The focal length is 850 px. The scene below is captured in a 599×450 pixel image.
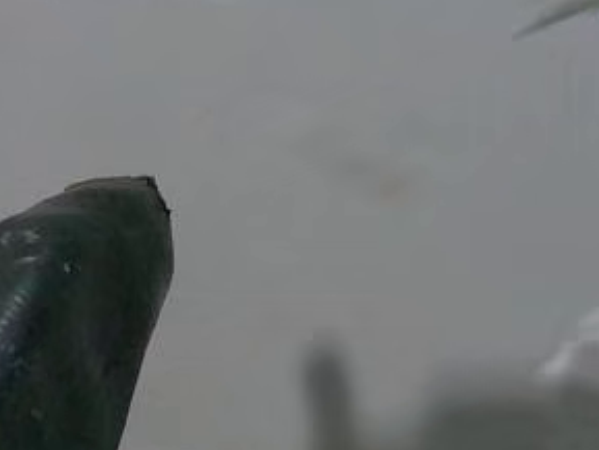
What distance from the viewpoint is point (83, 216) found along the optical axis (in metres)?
0.085

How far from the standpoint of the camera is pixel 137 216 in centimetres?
9.3

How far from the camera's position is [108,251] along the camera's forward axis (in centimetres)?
8.4

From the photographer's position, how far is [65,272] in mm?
75

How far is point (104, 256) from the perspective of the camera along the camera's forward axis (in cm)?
8.3

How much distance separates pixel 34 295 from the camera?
0.071 meters

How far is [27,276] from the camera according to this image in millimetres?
73

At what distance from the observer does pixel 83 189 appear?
95mm
